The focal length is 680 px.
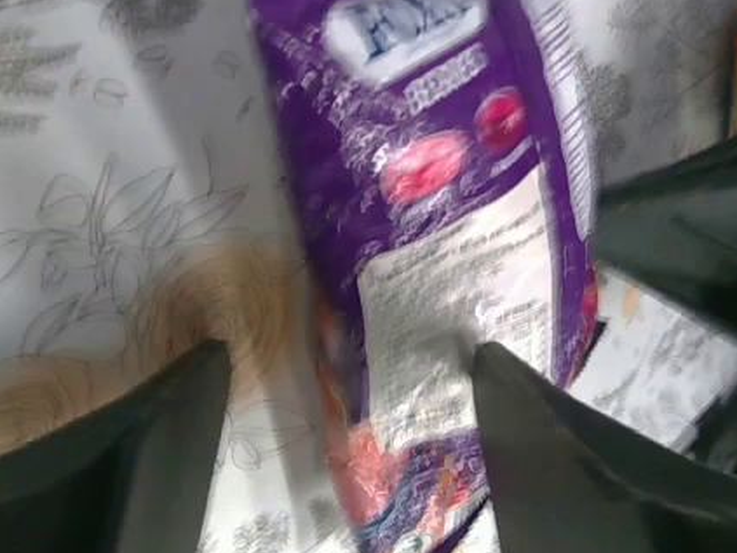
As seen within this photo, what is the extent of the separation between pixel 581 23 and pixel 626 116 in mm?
47

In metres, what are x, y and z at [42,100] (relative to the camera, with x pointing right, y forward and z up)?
(-0.056, 0.116, 0.030)

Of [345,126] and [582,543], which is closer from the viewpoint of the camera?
[582,543]

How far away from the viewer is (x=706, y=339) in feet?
1.14

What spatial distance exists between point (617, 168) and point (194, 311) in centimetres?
17.2

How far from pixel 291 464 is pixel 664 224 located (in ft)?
0.44

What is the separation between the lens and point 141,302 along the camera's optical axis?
0.14 m

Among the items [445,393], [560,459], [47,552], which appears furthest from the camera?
[445,393]

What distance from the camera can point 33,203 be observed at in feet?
0.39

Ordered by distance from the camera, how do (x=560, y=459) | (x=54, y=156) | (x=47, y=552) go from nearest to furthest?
(x=47, y=552) → (x=560, y=459) → (x=54, y=156)

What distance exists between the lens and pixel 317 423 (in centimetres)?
17.8

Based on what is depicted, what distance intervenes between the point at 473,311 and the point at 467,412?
2.7cm

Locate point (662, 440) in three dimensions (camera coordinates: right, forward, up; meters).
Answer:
(0.149, 0.343, -0.083)

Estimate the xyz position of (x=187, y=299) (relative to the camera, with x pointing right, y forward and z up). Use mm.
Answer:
(-39, 144, -5)

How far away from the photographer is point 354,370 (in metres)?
0.13

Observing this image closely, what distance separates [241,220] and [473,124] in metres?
0.06

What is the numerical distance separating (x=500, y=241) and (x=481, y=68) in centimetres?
3.5

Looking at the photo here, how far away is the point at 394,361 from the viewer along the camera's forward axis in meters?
0.14

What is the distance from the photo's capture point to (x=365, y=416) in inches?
5.42

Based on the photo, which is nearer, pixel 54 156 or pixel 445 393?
pixel 54 156

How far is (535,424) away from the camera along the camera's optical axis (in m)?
0.10

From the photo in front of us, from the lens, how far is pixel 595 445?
0.290 feet

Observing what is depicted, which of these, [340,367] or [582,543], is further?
[340,367]
